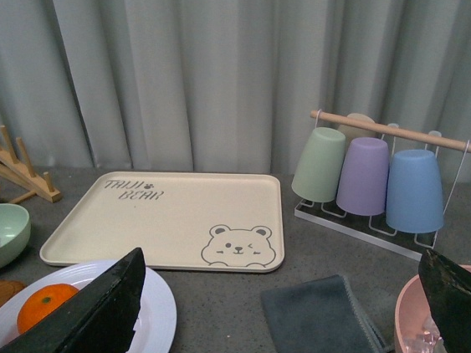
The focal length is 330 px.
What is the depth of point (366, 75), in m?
0.639
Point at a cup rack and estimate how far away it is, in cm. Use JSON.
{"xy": [371, 229], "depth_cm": 55.0}
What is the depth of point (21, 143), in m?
0.618
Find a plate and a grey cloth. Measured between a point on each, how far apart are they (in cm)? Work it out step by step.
Plate: at (156, 324), depth ≈ 38.2 cm
Grey cloth: at (325, 336), depth ≈ 38.3 cm
Difference in the image plane ≈ 19.5 cm
Depth difference = 38.3 - 38.2 = 0.1 cm
Total distance = √(difference in the image plane² + depth difference²) = √(19.5² + 0.1²) = 19.5 cm
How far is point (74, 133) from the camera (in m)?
0.720
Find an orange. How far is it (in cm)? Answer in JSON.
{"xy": [51, 296], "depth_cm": 36.5}
